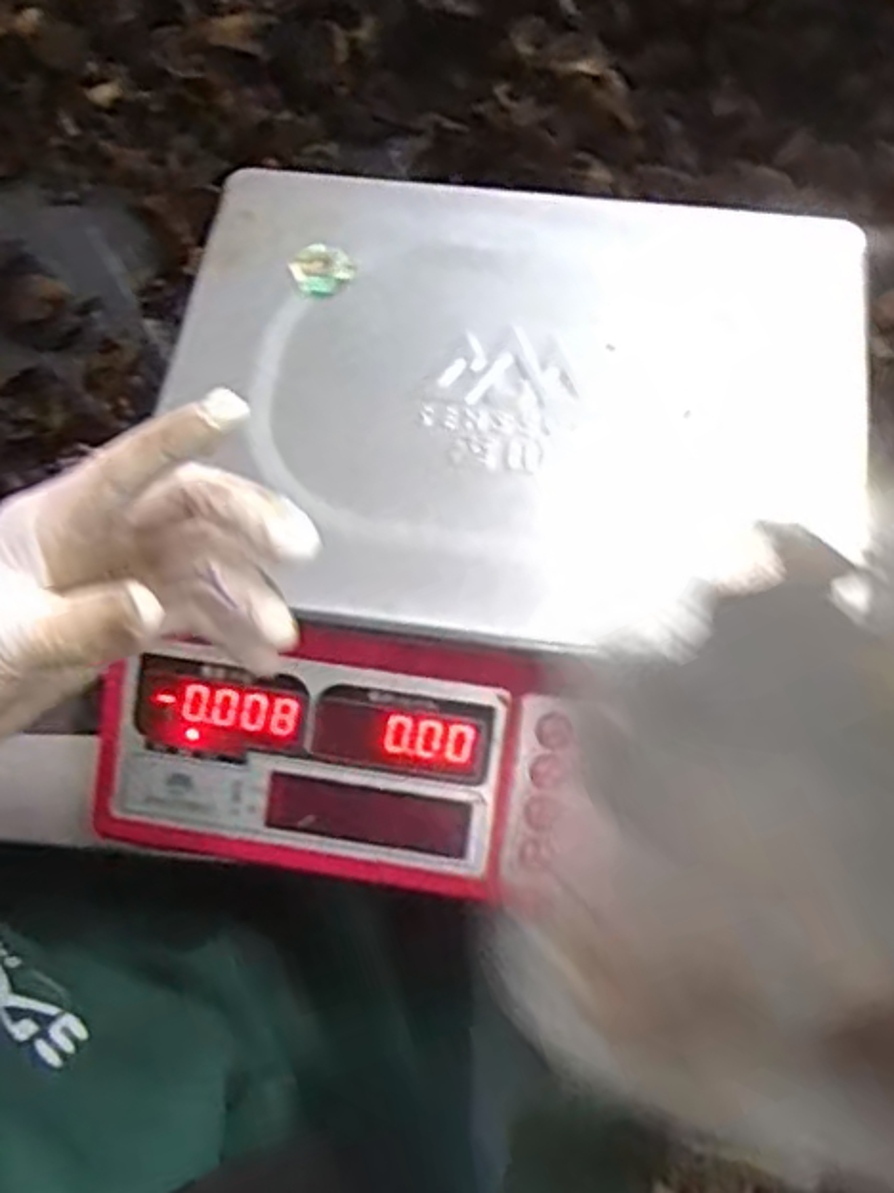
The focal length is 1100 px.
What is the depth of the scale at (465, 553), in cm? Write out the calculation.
Endpoints: (157, 405), (868, 405)
True size ≈ 30.4 cm
Size in pixels = 868 − 157 = 711 px
Distance = focal length × true size ÷ size in pixels = 1100 × 30.4 ÷ 711 = 47.0 cm
